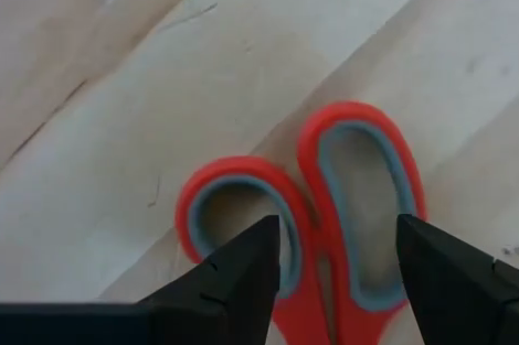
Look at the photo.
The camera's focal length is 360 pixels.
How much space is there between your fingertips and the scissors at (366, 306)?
about 3.1 centimeters
